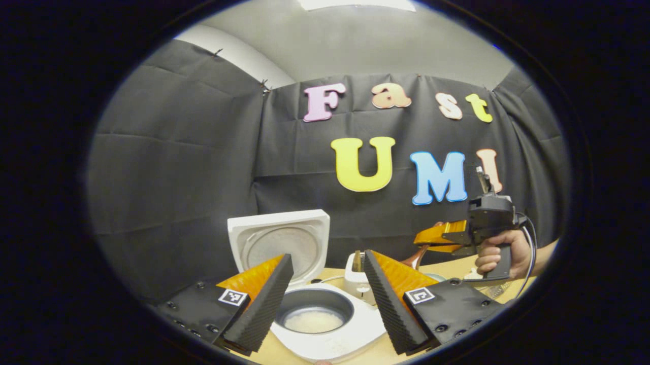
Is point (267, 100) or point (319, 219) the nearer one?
Point (319, 219) is the nearer one.
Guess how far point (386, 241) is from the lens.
I'd estimate 0.823 metres.
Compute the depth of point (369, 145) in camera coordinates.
Its depth is about 0.896 metres.
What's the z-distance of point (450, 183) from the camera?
Its depth is about 0.704 metres.
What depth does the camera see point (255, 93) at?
Roughly 1.021 metres.
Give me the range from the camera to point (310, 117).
1.023 metres.
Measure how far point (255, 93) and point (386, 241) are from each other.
Estimated: 1.527 metres.
